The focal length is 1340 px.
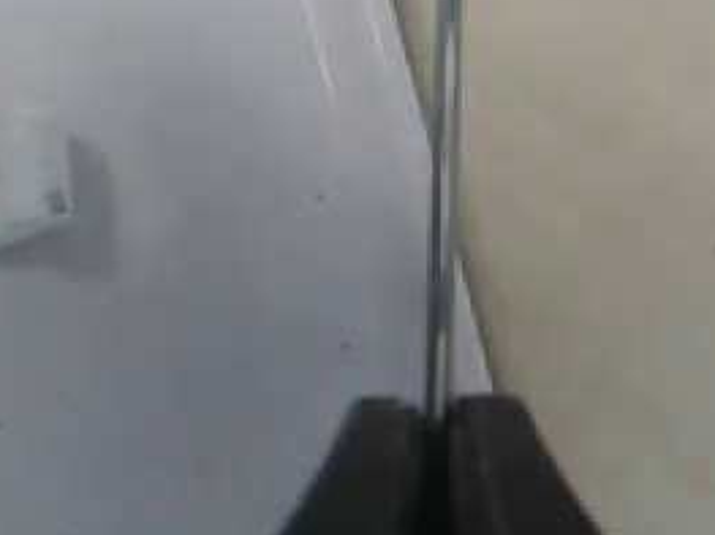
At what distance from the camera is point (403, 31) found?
0.305 m

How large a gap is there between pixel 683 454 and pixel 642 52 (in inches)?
3.67

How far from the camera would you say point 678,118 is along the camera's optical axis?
308 millimetres

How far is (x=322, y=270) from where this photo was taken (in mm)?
291

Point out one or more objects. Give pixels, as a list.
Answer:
- thin straight silvery metal skewer (444,88)

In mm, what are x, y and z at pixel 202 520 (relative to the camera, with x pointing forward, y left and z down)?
(283, 31, 51)

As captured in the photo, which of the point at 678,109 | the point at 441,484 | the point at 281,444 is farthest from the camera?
the point at 678,109

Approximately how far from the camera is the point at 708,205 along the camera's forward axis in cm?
30.5

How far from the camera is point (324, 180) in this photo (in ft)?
0.963

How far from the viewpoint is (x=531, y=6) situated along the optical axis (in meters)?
0.312

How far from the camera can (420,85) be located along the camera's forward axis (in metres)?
0.303

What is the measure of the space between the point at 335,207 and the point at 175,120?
0.040 m

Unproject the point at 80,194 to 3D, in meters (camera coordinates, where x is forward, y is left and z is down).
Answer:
(0.291, 0.059, -0.016)

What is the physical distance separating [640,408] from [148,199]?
0.117 m

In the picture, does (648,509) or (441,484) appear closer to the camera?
(441,484)

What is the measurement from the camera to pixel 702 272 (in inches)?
11.90

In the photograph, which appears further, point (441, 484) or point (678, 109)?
point (678, 109)

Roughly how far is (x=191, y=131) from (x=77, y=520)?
0.084 meters
